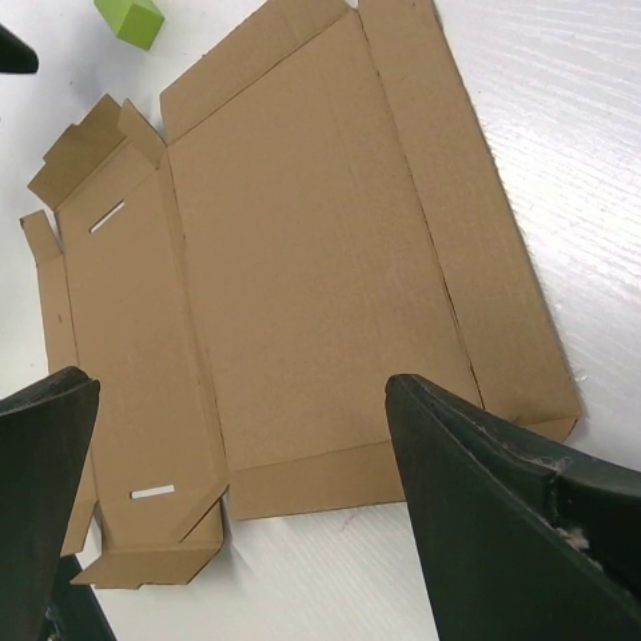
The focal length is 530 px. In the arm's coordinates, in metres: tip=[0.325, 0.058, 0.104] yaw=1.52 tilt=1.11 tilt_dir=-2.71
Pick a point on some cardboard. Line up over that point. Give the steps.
Cardboard: at (318, 243)
Spot straight below the gripper: (400, 369)
Error right in the picture ≈ -0.042 m
Error up in the picture ≈ 0.059 m
Picture right, in the arm's axes = (cos(yaw), sin(yaw)) = (cos(1.52), sin(1.52)) = (0.051, 0.999)
Picture up, in the arm's axes = (-sin(yaw), cos(yaw)) = (-0.999, 0.051)
Move = error right × picture right + error up × picture up = -0.042 × (0.051, 0.999) + 0.059 × (-0.999, 0.051) = (-0.061, -0.039) m
New position = tip + move = (0.325, 0.058) + (-0.061, -0.039) = (0.264, 0.019) m
Length of the move = √((-0.061)² + (-0.039)²) = 0.072 m
Lined up before moving (within 0.02 m)? 0.072 ≥ 0.02, so no
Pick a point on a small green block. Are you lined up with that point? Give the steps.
Small green block: at (136, 20)
Spot straight below the gripper: (400, 369)
Error right in the picture ≈ -0.172 m
Error up in the picture ≈ 0.219 m
Picture right, in the arm's axes = (cos(yaw), sin(yaw)) = (cos(1.52), sin(1.52)) = (0.051, 0.999)
Picture up, in the arm's axes = (-sin(yaw), cos(yaw)) = (-0.999, 0.051)
Move = error right × picture right + error up × picture up = -0.172 × (0.051, 0.999) + 0.219 × (-0.999, 0.051) = (-0.228, -0.161) m
New position = tip + move = (0.325, 0.058) + (-0.228, -0.161) = (0.097, -0.103) m
Length of the move = √((-0.228)² + (-0.161)²) = 0.279 m
Lined up (within 0.02 m)? 0.279 ≥ 0.02, so no
